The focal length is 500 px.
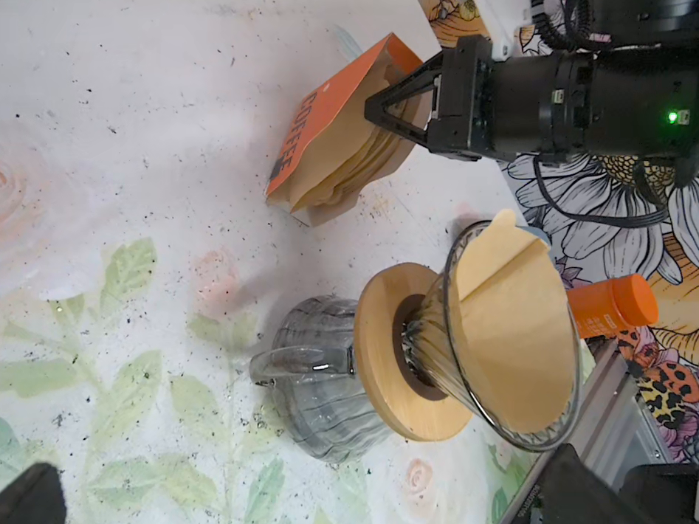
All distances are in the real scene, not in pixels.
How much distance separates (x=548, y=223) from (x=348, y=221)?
1.297 feet

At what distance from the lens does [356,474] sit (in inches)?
15.49

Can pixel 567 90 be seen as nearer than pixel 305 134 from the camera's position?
Yes

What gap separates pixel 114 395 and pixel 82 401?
0.059 feet

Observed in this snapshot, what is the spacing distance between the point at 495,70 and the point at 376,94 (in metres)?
0.09

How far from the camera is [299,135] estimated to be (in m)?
0.42

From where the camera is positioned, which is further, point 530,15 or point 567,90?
point 530,15

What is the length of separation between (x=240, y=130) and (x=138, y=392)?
0.686ft

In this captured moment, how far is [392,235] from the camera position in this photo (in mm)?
493

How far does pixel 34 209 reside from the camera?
28.7cm

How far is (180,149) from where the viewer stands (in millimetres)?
363

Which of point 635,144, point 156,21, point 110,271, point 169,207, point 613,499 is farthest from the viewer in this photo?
point 156,21

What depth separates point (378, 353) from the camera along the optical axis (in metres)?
0.29

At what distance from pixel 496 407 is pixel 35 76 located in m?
0.33

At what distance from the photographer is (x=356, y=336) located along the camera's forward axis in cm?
29.5

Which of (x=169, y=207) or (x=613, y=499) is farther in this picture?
(x=169, y=207)

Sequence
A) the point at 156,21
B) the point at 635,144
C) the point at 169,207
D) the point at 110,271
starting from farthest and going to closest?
the point at 156,21
the point at 169,207
the point at 110,271
the point at 635,144

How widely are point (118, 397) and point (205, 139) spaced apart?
18.9 centimetres

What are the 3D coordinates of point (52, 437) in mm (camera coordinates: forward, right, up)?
(268, -163, -88)

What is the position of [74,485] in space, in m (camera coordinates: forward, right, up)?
(0.269, -0.150, -0.111)

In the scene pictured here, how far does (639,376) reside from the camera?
2.403 ft

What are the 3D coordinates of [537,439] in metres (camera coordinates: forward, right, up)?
(0.256, 0.088, -0.077)

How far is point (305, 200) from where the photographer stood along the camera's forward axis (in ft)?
1.32
